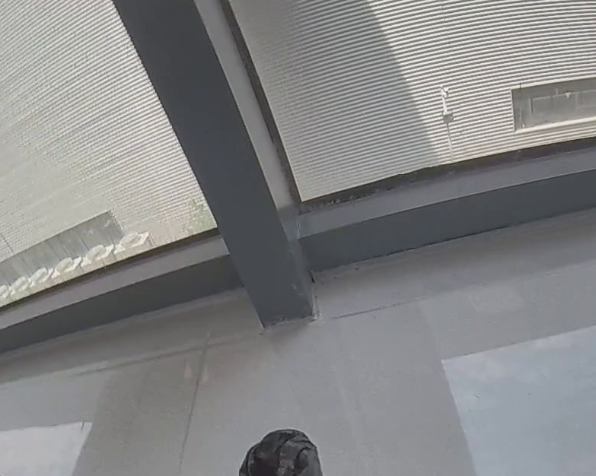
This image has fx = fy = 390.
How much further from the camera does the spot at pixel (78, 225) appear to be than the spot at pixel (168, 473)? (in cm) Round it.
26
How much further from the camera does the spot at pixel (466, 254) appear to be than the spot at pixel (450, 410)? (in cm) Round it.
16
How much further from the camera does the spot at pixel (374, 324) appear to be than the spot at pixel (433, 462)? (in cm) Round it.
14
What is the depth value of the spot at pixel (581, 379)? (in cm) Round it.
28
